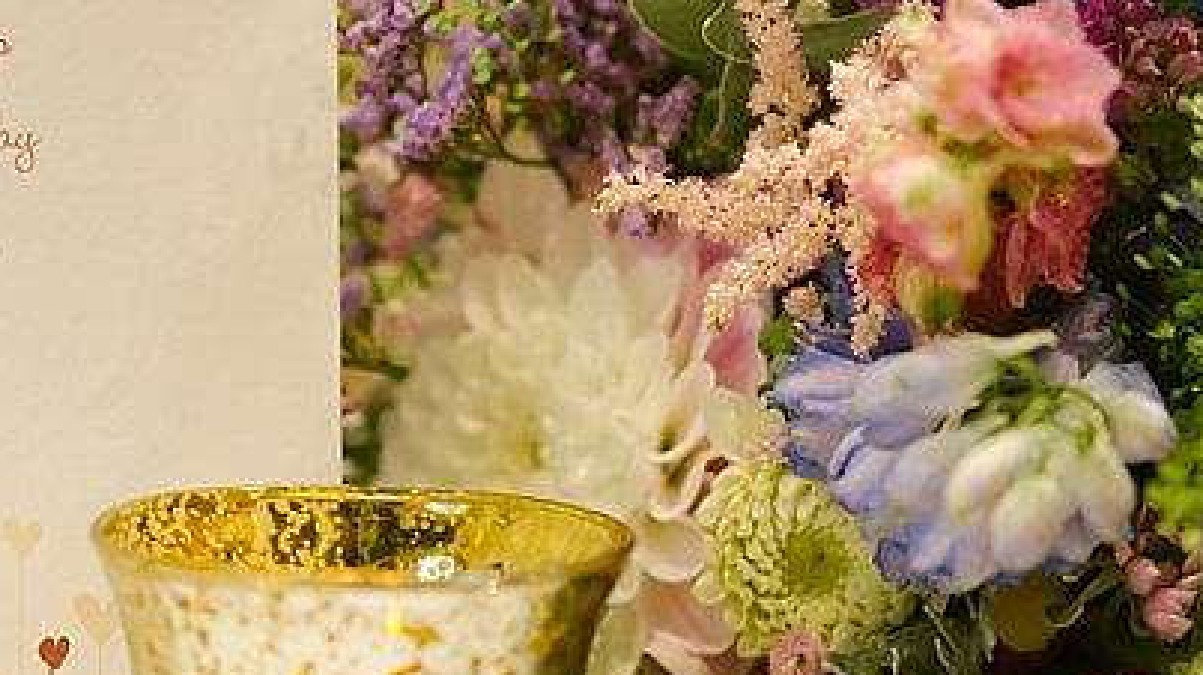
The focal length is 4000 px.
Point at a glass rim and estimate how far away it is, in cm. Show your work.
Position in the image: (365, 500)
Edge pixels: (91, 530), (634, 542)
Span in the image = √((634 − 91)² + (542 − 530)²) = 543 px
Physical span ≈ 7.2 cm
Distance = focal length × physical span / span in the image = 4000 × 7.2 / 543 = 53.0 cm
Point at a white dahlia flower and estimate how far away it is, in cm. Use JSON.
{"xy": [586, 413], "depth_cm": 62.1}
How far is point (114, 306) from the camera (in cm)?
57.0
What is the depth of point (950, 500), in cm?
49.3
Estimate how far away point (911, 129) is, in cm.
50.3
